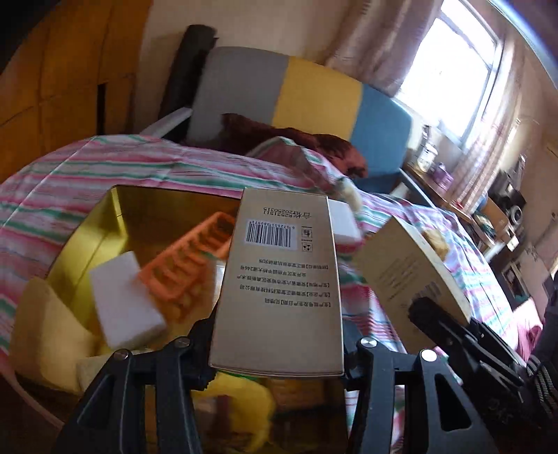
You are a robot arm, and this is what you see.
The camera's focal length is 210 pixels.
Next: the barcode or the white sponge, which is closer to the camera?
The barcode.
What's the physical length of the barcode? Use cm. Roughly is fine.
About 2 centimetres.
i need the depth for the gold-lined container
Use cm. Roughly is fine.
About 26 centimetres.
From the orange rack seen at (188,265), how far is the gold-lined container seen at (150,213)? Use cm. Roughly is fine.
About 11 centimetres.
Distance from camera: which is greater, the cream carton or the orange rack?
The orange rack.
